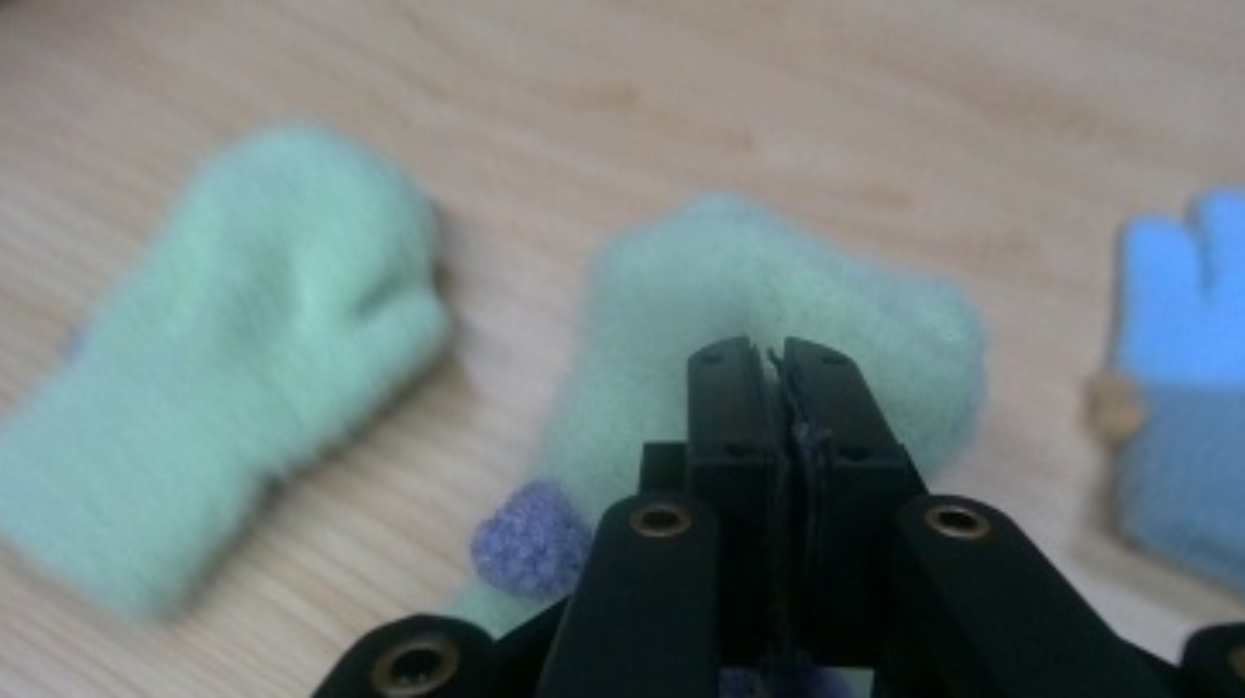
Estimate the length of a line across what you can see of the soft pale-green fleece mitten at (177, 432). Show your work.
Physical span ≈ 10.9 cm
Edge pixels: (58, 577), (396, 169)
Apparent span = √((396 - 58)² + (577 - 169)²) = 530 px
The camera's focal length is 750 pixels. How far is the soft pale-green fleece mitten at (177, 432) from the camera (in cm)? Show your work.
Depth = focal length × physical span / apparent span = 750 × 10.9 / 530 = 15.4 cm
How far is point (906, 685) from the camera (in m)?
0.071
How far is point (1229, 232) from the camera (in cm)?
20.7
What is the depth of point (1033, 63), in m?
0.254
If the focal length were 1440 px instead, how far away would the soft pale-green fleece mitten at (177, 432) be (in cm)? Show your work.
Depth = focal length × physical span / apparent span = 1440 × 10.9 / 530 = 29.6 cm
